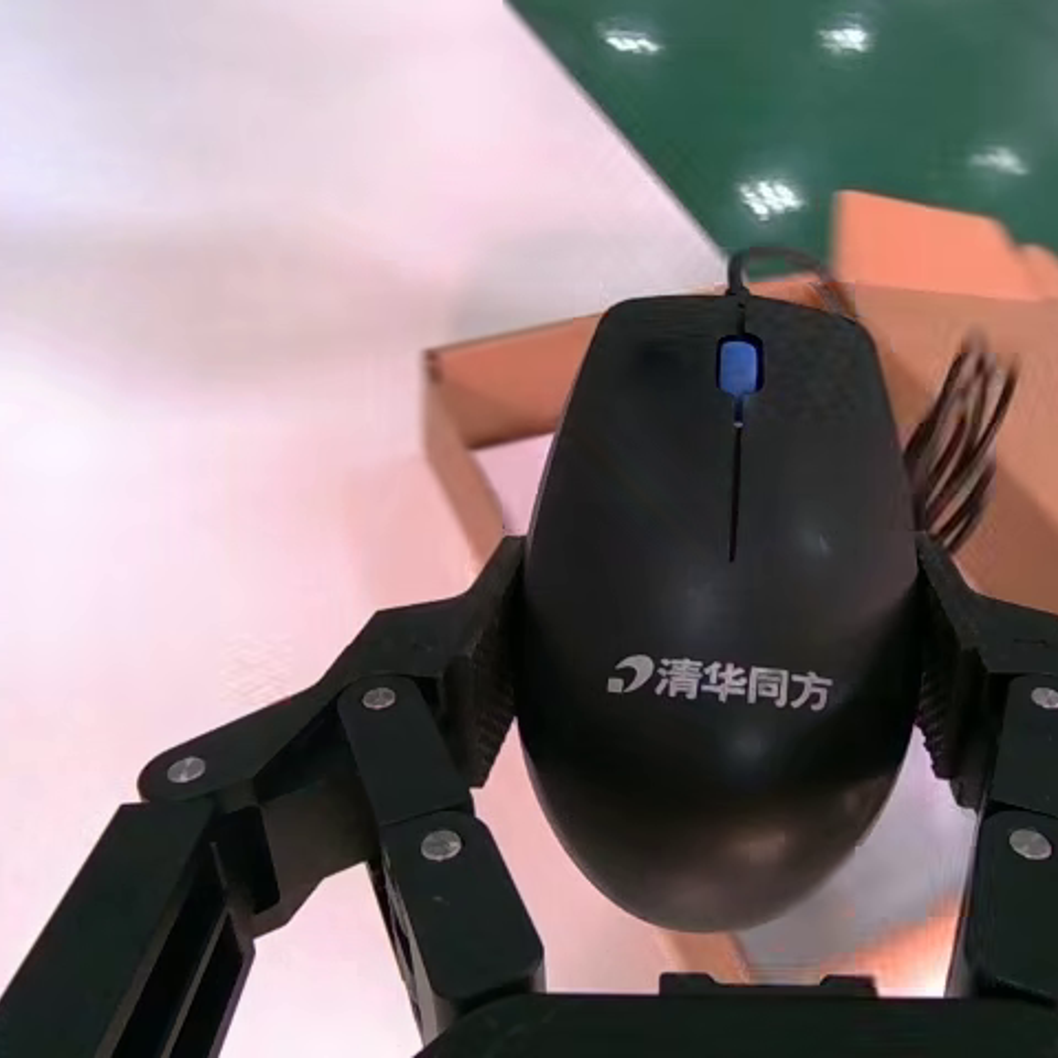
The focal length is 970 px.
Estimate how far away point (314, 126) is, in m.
0.494
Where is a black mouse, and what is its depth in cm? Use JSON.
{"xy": [717, 629], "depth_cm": 12.3}
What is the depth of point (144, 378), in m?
0.362
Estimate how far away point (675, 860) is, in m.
0.123
